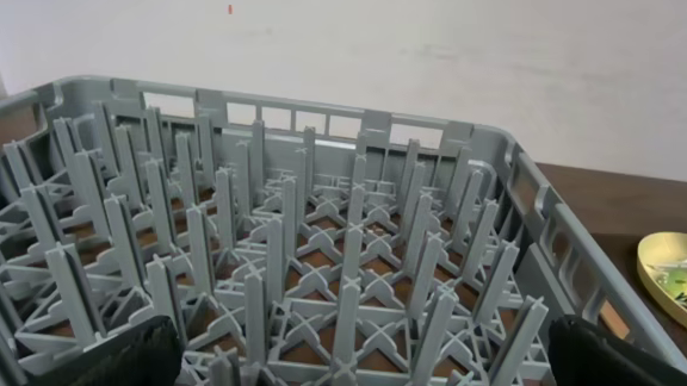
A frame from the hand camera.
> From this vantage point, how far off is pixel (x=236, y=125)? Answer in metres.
I'd say 0.451 m.
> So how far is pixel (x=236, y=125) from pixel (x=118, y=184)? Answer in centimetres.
The distance is about 13.6 cm.
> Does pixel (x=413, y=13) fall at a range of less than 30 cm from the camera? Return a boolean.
False
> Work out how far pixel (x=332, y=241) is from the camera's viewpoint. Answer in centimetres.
About 36.2 cm.
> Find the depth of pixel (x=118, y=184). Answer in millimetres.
It's 403 mm away.
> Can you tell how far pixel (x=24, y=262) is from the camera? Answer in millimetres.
About 305 mm from the camera.
